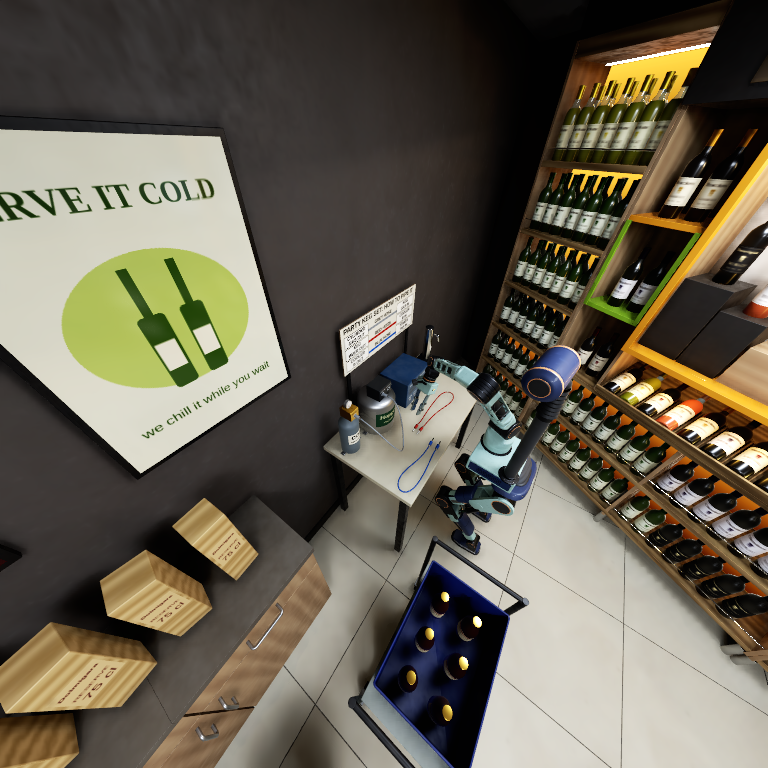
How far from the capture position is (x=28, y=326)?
18.68 inches

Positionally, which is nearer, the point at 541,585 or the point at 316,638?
the point at 316,638

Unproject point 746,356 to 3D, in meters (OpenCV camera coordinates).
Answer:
(1.516, -0.115, 1.134)

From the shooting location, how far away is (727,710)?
1.284m

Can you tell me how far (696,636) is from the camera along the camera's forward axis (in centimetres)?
147.8

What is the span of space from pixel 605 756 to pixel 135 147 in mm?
2590

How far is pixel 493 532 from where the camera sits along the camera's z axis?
1.861 meters

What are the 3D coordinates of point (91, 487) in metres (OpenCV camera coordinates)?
(-0.715, 0.253, 0.663)

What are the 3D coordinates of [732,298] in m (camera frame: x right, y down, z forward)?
(1.480, -0.363, 1.151)

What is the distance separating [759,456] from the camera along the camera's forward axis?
3.826 feet

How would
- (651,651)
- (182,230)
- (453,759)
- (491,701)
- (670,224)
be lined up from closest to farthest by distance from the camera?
1. (182,230)
2. (453,759)
3. (670,224)
4. (491,701)
5. (651,651)

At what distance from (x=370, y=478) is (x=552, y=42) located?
9.399ft

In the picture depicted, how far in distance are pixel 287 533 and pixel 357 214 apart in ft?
4.117

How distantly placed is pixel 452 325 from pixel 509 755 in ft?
8.544

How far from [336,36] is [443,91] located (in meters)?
0.676

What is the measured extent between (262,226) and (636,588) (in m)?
2.654

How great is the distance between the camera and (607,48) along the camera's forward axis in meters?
1.236

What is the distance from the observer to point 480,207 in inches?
79.89

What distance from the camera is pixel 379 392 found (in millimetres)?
1342

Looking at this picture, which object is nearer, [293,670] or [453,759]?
[453,759]

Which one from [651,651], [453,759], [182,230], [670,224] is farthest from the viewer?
[651,651]

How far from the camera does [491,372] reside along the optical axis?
2.558 meters
